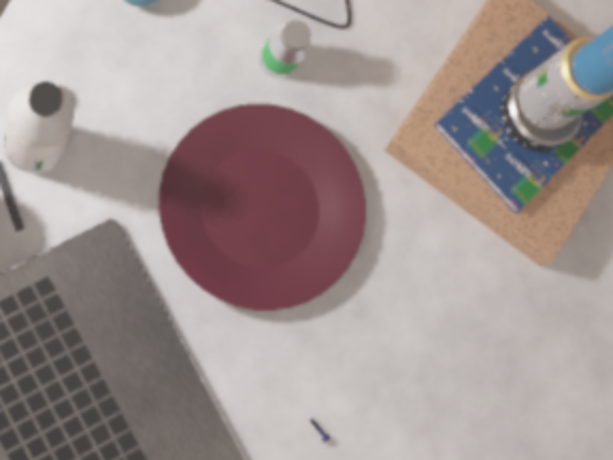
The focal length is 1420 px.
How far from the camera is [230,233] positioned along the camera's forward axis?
1.489 meters

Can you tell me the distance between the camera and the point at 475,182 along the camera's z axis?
1.524 meters

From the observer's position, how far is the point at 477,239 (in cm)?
155.7

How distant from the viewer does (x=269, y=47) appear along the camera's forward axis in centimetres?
148.6

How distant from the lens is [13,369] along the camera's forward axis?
140.5 centimetres

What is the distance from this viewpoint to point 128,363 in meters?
1.433

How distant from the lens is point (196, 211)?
1483 millimetres

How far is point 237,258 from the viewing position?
1.486 metres

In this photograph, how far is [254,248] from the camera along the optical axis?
149.2cm
